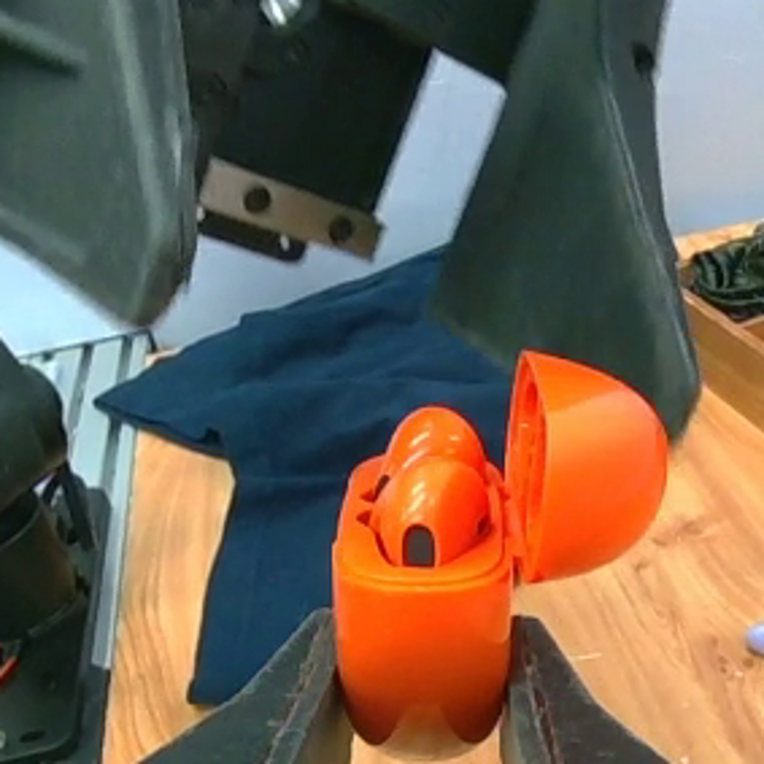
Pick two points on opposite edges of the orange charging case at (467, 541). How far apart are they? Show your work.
Actual span ≈ 4.6 cm
Edge pixels: (345, 701), (597, 374)
Apparent span = √((597 - 345)² + (701 - 374)²) = 413 px
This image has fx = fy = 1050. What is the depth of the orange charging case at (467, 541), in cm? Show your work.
Distance from the camera = focal length × actual span / apparent span = 1050 × 4.6 / 413 = 11.7 cm
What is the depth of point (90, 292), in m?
0.120
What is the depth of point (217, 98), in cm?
18.6
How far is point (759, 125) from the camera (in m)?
0.775
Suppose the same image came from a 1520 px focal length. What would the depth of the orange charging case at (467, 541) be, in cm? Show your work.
Distance from the camera = focal length × actual span / apparent span = 1520 × 4.6 / 413 = 16.9 cm
